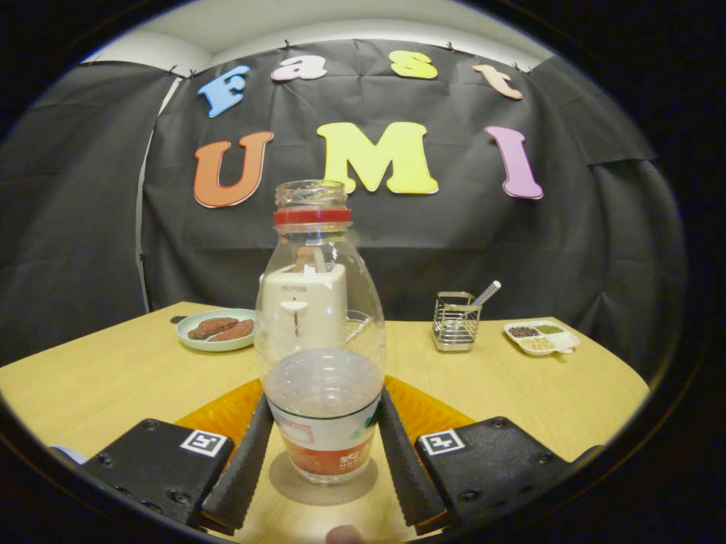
> how far behind the plate at pixel (214,330), depth-wise, is the spot at (383,190)? Use a full sentence.
How much farther the spot at (383,190) is than the plate at pixel (214,330) from the camera: 22.1 centimetres.
> Range to the orange coaster at pixel (218,415)? Use a full sentence.
The z-distance from the camera to the orange coaster at pixel (218,415) is 8.0 centimetres.
> Estimate depth: the cup at pixel (362,332). Use a full sentence.
The distance between the lens and the cup at pixel (362,332) is 9.8 centimetres.
